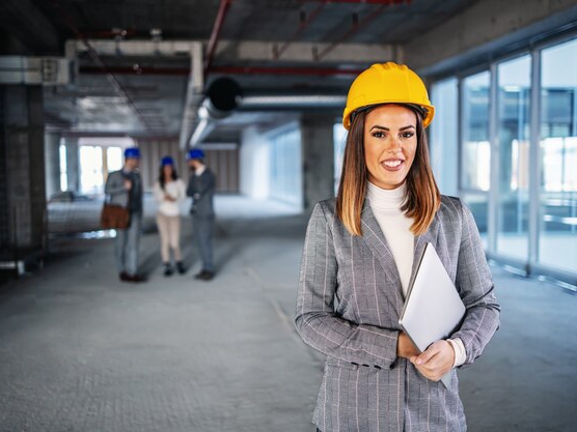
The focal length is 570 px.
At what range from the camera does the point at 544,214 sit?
777 centimetres

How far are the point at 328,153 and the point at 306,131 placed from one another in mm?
1029

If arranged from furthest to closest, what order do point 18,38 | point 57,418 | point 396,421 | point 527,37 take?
1. point 18,38
2. point 527,37
3. point 57,418
4. point 396,421

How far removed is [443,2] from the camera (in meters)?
7.99

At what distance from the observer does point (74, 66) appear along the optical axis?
8.91m

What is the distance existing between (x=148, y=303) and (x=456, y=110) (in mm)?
6479

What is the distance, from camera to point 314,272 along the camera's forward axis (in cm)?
142

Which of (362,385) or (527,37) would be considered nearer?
(362,385)

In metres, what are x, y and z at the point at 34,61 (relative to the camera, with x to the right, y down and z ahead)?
(-3.71, -2.26, 8.41)

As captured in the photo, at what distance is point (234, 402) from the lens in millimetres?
3557

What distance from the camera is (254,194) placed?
29.3m

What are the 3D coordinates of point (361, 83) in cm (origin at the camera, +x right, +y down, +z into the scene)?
(18, -33, 141)

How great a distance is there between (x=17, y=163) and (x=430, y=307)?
9126 millimetres

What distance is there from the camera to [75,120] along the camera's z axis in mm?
24082

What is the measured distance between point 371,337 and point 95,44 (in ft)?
29.9

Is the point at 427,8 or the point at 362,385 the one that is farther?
the point at 427,8

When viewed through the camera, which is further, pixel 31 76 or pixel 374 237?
pixel 31 76

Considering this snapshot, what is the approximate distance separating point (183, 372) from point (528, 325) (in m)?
3.20

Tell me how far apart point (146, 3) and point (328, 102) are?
16.4 feet

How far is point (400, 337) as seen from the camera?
4.29 feet

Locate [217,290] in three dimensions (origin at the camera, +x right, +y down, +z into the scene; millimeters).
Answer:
(-866, 911, 6950)

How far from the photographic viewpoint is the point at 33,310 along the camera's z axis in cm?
608

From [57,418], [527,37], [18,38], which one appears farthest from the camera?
[18,38]
